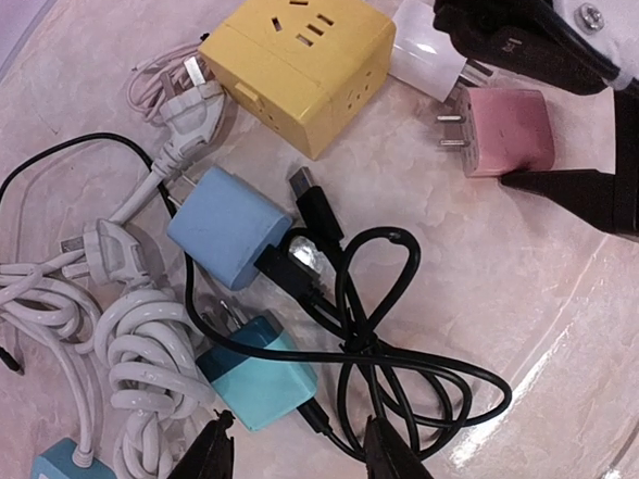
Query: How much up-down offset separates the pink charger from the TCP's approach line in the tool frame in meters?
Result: 0.064 meters up
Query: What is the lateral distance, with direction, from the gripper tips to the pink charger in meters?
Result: 0.098 meters right
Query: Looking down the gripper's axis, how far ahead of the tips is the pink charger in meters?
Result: 0.099 meters
